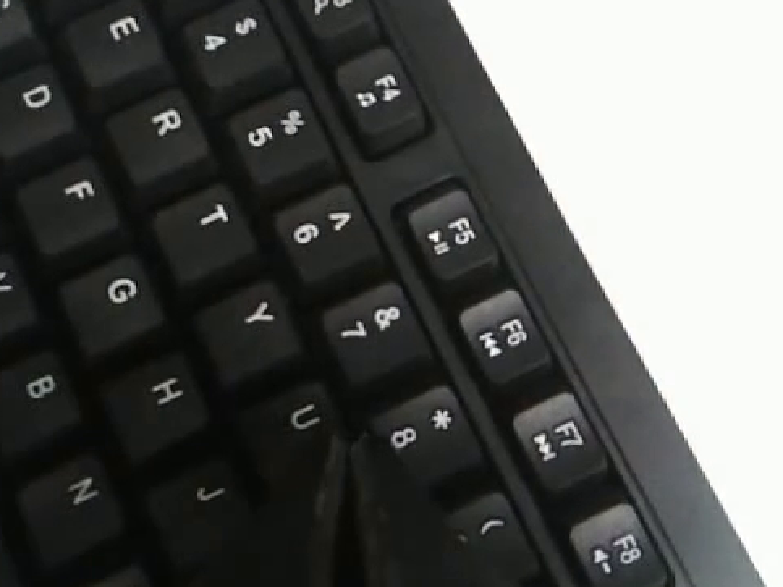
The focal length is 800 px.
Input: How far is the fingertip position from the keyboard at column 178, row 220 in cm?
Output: 5.9 centimeters
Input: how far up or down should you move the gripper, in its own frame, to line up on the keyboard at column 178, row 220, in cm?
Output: up 4.2 centimeters
